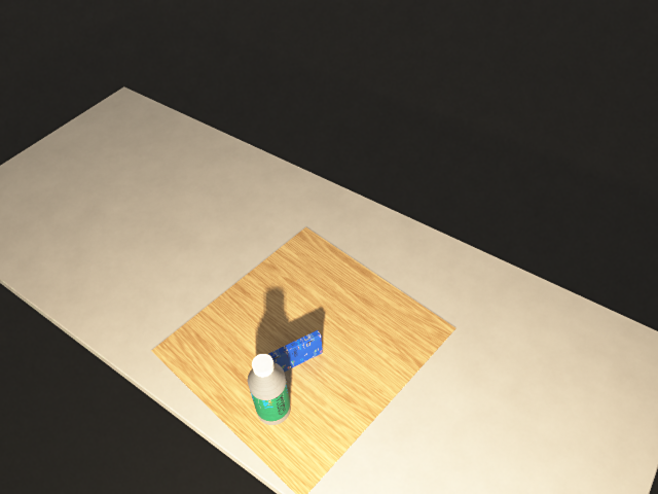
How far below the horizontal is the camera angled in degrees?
49°
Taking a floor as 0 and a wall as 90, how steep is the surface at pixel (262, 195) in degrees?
0°
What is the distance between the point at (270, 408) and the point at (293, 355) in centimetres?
10.9cm
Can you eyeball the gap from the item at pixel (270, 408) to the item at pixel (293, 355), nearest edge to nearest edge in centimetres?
2.9cm
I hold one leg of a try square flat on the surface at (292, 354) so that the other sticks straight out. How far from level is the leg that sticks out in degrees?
1°
